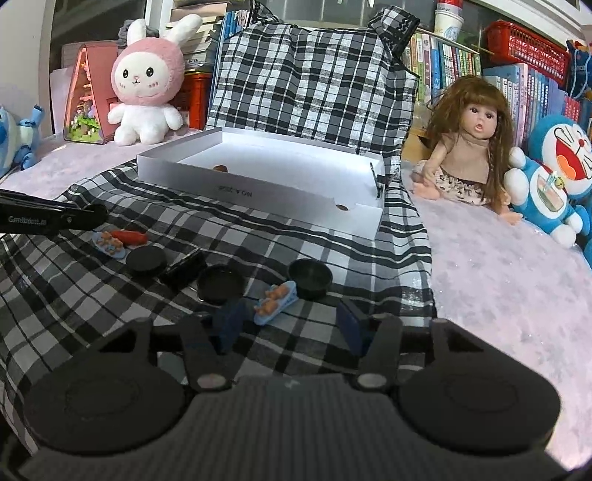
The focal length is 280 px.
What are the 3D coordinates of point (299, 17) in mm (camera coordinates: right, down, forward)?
(22, -685, 663)

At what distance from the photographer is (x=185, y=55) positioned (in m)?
0.486

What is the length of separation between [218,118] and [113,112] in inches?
9.77

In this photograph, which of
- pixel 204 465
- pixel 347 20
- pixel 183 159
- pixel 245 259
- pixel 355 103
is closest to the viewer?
pixel 204 465

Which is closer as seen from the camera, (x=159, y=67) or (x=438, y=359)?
(x=438, y=359)

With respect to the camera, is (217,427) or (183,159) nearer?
(217,427)

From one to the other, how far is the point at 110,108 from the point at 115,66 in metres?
0.117

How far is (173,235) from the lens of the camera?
23.1 cm

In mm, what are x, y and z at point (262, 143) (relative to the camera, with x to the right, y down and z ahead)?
(-56, -169, 486)

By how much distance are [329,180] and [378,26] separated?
348 mm

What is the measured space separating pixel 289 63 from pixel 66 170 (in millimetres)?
456

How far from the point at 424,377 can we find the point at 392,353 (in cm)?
1.4

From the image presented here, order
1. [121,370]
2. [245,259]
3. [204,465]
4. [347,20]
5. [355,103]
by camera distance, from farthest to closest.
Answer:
1. [347,20]
2. [355,103]
3. [245,259]
4. [121,370]
5. [204,465]

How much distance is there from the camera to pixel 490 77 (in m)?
0.401

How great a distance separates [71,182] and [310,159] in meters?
0.391

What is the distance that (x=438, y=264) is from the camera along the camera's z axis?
24.8 cm

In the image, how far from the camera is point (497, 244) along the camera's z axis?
298 millimetres

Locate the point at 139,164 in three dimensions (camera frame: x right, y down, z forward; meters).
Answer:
(-0.198, -0.092, 0.309)

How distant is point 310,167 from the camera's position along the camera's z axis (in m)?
0.418

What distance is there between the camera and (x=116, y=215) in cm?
24.9

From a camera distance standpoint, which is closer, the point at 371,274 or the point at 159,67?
the point at 371,274

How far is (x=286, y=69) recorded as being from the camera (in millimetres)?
458

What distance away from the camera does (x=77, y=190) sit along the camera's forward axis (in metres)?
0.273
